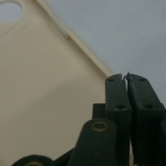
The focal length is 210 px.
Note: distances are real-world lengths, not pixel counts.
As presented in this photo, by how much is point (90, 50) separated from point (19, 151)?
0.241 ft

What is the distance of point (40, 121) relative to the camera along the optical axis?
4.90 inches

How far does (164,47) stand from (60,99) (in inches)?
3.21

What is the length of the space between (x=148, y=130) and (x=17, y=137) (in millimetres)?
82

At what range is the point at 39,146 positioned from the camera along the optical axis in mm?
119

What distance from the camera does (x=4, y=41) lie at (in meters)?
0.139

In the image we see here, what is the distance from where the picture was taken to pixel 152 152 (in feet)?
0.204

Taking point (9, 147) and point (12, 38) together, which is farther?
point (12, 38)

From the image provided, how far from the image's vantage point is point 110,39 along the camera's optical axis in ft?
0.477

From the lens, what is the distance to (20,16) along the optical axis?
14.6 cm

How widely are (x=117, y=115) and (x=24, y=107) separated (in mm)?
78

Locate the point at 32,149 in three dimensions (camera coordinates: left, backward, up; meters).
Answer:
(0.026, -0.119, -0.036)

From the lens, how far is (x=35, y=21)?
0.478ft

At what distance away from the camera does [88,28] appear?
0.483 ft

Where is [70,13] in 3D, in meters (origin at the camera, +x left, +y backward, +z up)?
(0.009, -0.150, 0.049)

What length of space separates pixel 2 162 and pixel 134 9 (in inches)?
5.17

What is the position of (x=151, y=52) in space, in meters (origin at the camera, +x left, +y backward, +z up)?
(-0.048, -0.145, 0.021)

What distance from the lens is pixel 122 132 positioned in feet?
0.204

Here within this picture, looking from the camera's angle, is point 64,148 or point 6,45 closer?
point 64,148

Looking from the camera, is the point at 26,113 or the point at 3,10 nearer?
the point at 26,113

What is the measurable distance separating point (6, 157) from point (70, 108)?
0.042 meters
